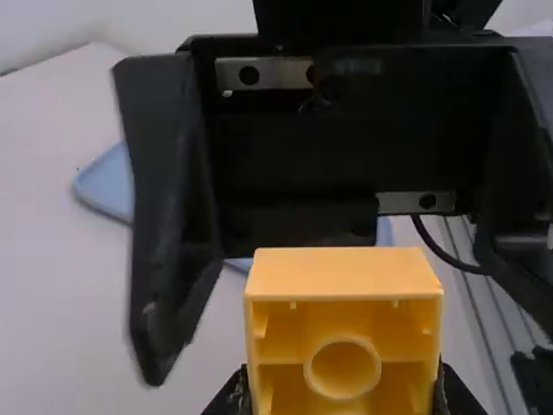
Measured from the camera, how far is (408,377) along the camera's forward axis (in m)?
0.084

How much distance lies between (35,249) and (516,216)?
411mm

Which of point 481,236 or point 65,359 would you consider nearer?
point 481,236

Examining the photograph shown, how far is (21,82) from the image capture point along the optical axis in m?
0.665

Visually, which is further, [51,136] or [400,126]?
[51,136]

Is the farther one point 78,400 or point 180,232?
point 78,400

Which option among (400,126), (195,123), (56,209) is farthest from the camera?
(56,209)

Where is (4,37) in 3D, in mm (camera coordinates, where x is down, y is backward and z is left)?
(-220, -667, 351)

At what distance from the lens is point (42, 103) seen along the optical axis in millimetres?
642

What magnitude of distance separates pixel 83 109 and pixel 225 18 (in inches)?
11.85

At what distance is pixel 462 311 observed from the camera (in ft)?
2.066

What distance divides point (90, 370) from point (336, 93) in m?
0.308

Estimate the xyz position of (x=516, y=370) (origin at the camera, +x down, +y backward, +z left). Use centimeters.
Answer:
(18.3, -51.1, -26.7)

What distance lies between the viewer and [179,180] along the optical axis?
0.103 metres

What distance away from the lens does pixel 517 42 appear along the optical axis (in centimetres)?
13.0

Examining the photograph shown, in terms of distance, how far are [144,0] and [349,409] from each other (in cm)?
87.7

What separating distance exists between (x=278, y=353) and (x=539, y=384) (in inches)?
20.20

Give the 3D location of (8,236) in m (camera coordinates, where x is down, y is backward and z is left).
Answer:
(0.025, -0.436, 0.228)

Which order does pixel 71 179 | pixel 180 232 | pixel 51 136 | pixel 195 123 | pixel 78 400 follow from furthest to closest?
1. pixel 51 136
2. pixel 71 179
3. pixel 78 400
4. pixel 195 123
5. pixel 180 232

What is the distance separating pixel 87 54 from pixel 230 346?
0.608m

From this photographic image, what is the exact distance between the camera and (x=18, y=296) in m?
0.390

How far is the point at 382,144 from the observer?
0.146 meters

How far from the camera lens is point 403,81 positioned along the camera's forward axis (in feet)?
0.443
